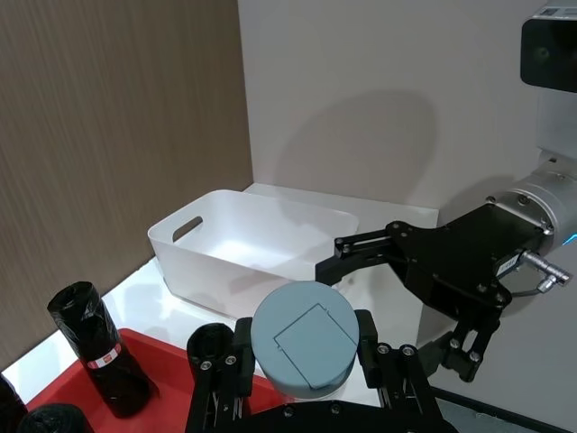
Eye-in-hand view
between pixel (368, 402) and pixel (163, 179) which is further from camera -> Pixel (163, 179).
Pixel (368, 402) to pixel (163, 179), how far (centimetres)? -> Roughly 51.0 cm.
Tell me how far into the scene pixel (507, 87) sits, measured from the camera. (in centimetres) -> Roughly 62.4 cm.
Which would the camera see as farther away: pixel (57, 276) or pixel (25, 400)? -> Pixel (57, 276).
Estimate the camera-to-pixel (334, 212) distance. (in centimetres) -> Roughly 60.1 cm.
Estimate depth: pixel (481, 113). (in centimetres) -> Roughly 65.9 cm.
